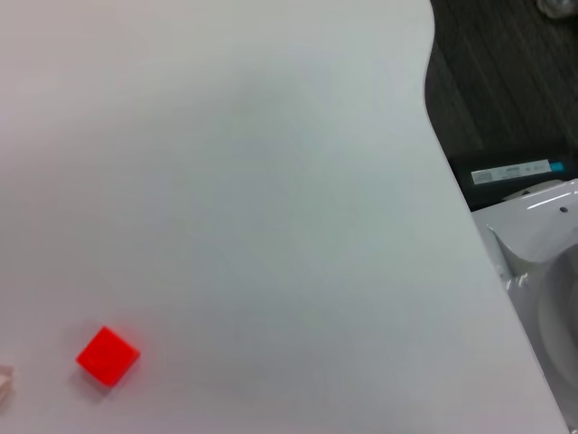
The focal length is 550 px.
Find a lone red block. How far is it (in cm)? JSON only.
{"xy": [107, 355], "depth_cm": 20.2}
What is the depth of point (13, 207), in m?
0.23
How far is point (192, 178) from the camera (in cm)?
23.2
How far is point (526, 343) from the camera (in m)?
0.21
